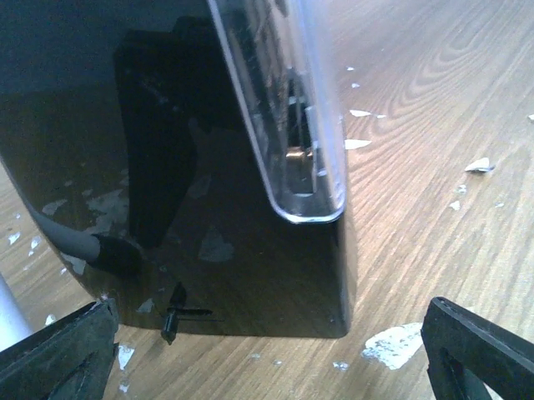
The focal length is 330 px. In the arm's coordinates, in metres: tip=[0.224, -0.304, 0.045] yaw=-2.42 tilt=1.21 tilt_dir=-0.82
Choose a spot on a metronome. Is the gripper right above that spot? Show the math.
Metronome: at (242, 275)
Where the gripper would land: (278, 361)
Error right in the picture ≈ -0.008 m
Error up in the picture ≈ 0.012 m
Picture right, in the arm's axes = (cos(yaw), sin(yaw)) = (cos(-2.42), sin(-2.42)) = (-0.751, -0.661)
Picture up, in the arm's axes = (-sin(yaw), cos(yaw)) = (0.661, -0.751)
Move = error right · picture right + error up · picture up = -0.008 · (-0.751, -0.661) + 0.012 · (0.661, -0.751) = (0.014, -0.004) m
Goal = tip + move = (0.224, -0.304) + (0.014, -0.004) = (0.238, -0.308) m
Length of the move = √(0.014² + (-0.004)²) = 0.015 m
Lined up (within 0.02 m)? 0.015 < 0.02, so yes
